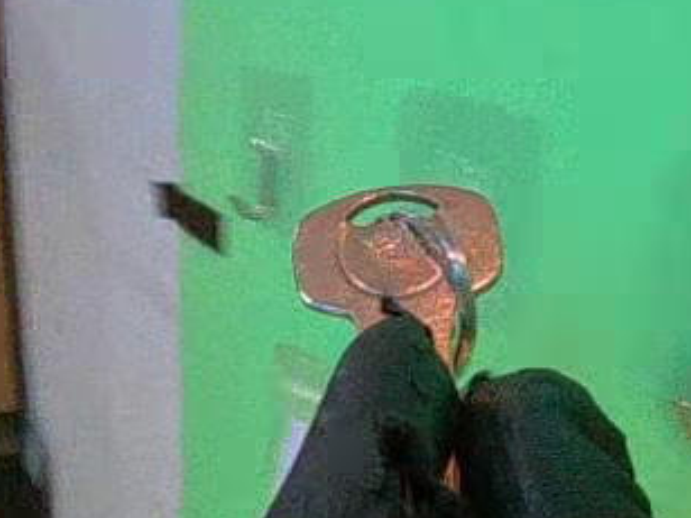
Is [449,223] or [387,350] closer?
[387,350]

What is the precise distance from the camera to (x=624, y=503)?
0.072 m

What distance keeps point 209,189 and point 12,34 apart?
0.373m

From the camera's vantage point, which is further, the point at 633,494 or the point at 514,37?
the point at 514,37

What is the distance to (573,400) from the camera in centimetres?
8.8

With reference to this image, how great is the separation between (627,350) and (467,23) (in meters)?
0.089

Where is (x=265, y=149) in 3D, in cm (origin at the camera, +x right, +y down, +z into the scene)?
(-2.7, -3.8, 31.5)

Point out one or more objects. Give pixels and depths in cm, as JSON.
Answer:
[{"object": "key", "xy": [400, 256], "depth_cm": 12.0}]

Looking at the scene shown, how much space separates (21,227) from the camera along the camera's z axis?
27.79 inches

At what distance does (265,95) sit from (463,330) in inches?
8.24

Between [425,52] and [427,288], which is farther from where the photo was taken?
[425,52]

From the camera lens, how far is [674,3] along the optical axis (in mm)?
170

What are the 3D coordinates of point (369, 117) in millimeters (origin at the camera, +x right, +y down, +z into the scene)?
(7, -40, 260)

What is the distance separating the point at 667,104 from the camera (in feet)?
0.568

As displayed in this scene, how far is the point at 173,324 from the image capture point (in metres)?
0.425

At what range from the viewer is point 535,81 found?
0.666 feet

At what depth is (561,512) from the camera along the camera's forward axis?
0.069 meters

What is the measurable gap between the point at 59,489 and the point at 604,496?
0.707 metres
